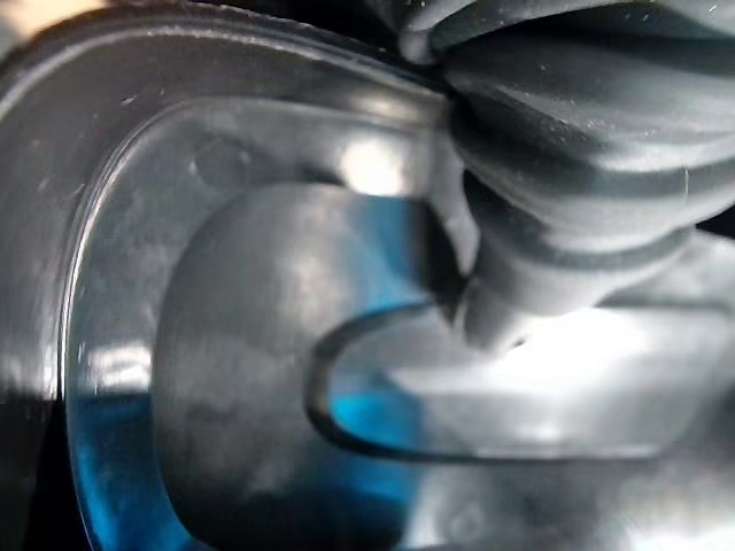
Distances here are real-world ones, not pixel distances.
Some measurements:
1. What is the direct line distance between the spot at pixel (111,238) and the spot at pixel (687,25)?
10.2 centimetres
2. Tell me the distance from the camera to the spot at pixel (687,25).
3.6 centimetres
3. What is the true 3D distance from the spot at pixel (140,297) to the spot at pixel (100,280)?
1.0 centimetres
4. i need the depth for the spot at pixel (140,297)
8.7 centimetres
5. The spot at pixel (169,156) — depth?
7.8 centimetres
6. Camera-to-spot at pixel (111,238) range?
7.7 centimetres
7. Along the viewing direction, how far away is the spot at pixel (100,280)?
7.8 centimetres
